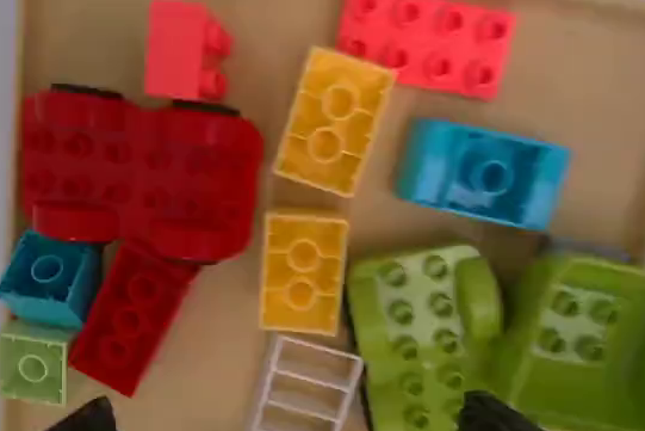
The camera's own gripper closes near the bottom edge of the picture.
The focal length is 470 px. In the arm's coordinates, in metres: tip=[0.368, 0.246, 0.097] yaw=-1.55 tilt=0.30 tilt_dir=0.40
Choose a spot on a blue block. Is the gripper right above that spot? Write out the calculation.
Blue block: at (477, 173)
Going straight down, the gripper lands at: (316, 294)
Error right in the image: about 0.061 m
Error up in the image: about 0.048 m
Image right, in the arm's axes = (cos(yaw), sin(yaw)) = (cos(-1.55), sin(-1.55)) = (0.021, -1.000)
Image up, in the arm's axes = (-sin(yaw), cos(yaw)) = (1.000, 0.021)
Move = error right * image right + error up * image up = 0.061 * (0.021, -1.000) + 0.048 * (1.000, 0.021) = (0.049, -0.060) m
New position = tip + move = (0.368, 0.246) + (0.049, -0.060) = (0.417, 0.186) m
Length of the move = sqrt(0.049^2 + (-0.060)^2) = 0.077 m
Lined up (within 0.02 m)? 0.077 >= 0.02, so no
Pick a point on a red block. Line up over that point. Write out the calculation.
Red block: at (446, 45)
Going straight down, the gripper lands at: (316, 294)
Error right in the image: about 0.049 m
Error up in the image: about 0.096 m
Image right, in the arm's axes = (cos(yaw), sin(yaw)) = (cos(-1.55), sin(-1.55)) = (0.021, -1.000)
Image up, in the arm's axes = (-sin(yaw), cos(yaw)) = (1.000, 0.021)
Move = error right * image right + error up * image up = 0.049 * (0.021, -1.000) + 0.096 * (1.000, 0.021) = (0.097, -0.047) m
New position = tip + move = (0.368, 0.246) + (0.097, -0.047) = (0.465, 0.199) m
Length of the move = sqrt(0.097^2 + (-0.047)^2) = 0.108 m
Lined up before moving (within 0.02 m)? 0.108 >= 0.02, so no
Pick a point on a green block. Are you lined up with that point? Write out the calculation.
Green block: at (425, 308)
Going straight down, the gripper lands at: (316, 294)
Error right in the image: about 0.044 m
Error up in the image: about -0.006 m
Image right, in the arm's axes = (cos(yaw), sin(yaw)) = (cos(-1.55), sin(-1.55)) = (0.021, -1.000)
Image up, in the arm's axes = (-sin(yaw), cos(yaw)) = (1.000, 0.021)
Move = error right * image right + error up * image up = 0.044 * (0.021, -1.000) + (-0.006) * (1.000, 0.021) = (-0.005, -0.044) m
New position = tip + move = (0.368, 0.246) + (-0.005, -0.044) = (0.363, 0.202) m
Length of the move = sqrt((-0.005)^2 + (-0.044)^2) = 0.044 m
Lined up (within 0.02 m)? 0.044 >= 0.02, so no
